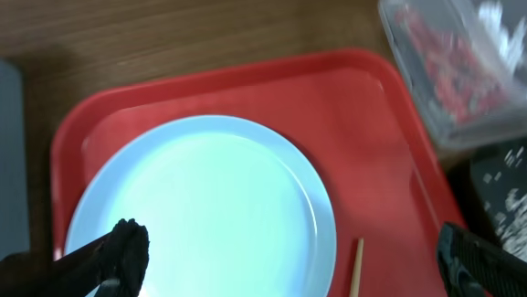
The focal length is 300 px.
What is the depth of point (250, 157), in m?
0.243
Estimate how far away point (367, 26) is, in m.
0.316
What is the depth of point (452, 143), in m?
0.272
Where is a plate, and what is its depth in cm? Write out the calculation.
Pixel: (202, 207)
Edge pixels: (78, 206), (331, 206)
Apparent size = 331 - 78 = 253 px
True size ~ 18.6 cm
Distance = focal length * true size / apparent size = 300 * 18.6 / 253 = 22.1 cm
